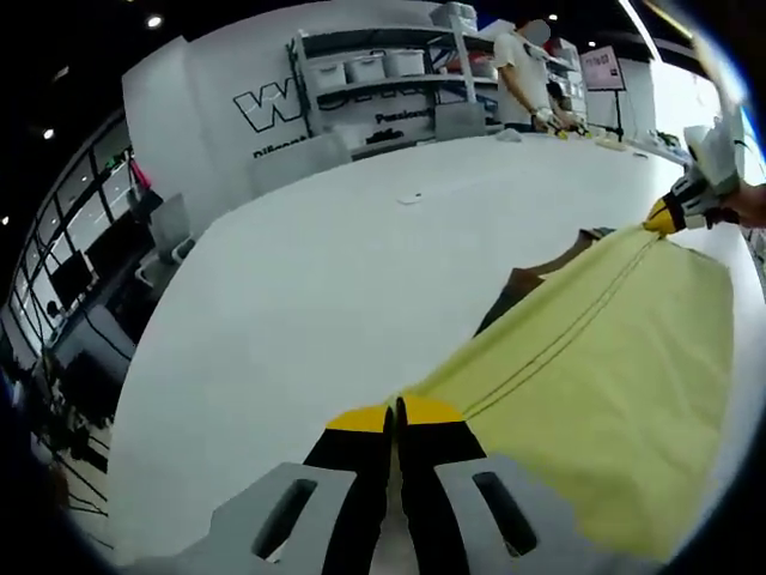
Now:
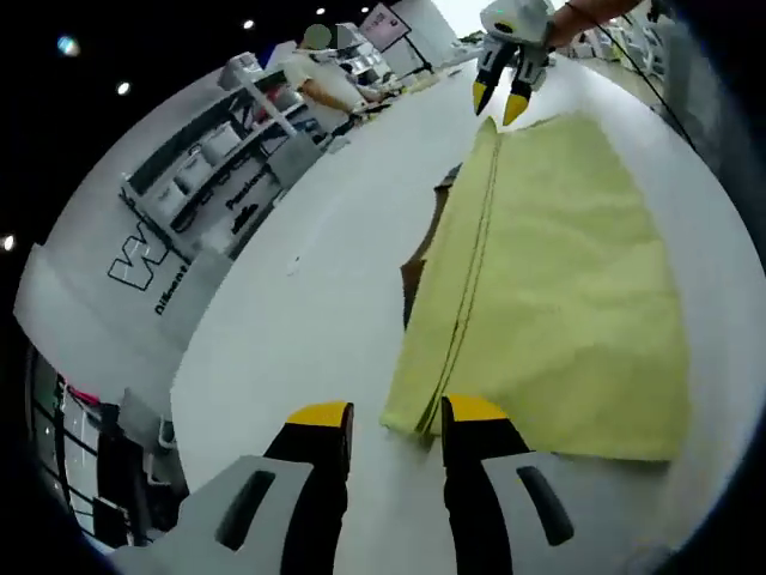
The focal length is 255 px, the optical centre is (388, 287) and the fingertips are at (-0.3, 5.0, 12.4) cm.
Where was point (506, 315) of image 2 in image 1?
[581, 390]
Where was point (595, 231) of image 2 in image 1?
[686, 380]
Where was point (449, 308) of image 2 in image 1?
[532, 344]
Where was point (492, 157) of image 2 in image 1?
[643, 246]
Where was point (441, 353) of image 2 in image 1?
[496, 379]
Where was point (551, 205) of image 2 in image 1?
[668, 326]
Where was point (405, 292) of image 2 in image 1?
[502, 293]
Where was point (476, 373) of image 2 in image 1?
[519, 425]
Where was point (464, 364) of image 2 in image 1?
[512, 406]
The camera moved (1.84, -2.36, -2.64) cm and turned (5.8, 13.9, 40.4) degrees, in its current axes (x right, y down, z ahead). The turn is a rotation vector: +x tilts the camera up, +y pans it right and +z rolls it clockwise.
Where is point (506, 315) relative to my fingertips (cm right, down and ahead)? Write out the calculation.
Match in image 1: (581, 390)
Lens distortion: too large to triangulate
Estimated depth ≈ 14.3 cm
Right of the camera ≈ 7.2 cm
Down from the camera ≈ 1.7 cm
Offset = (right, down, depth) - fingertips = (7.2, 1.7, 14.3) - (-0.3, 5.0, 12.4) = (7.5, -3.3, 1.9) cm
Between the fingers? no
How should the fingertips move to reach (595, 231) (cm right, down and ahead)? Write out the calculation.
Match in image 1: (686, 380)
Lens distortion: too large to triangulate
Estimated depth ≈ 13.2 cm
Right of the camera ≈ 14.6 cm
Down from the camera ≈ -3.9 cm
Offset = (right, down, depth) - fingertips = (14.6, -3.9, 13.2) - (-0.3, 5.0, 12.4) = (14.9, -8.9, 0.8) cm
Between the fingers? no
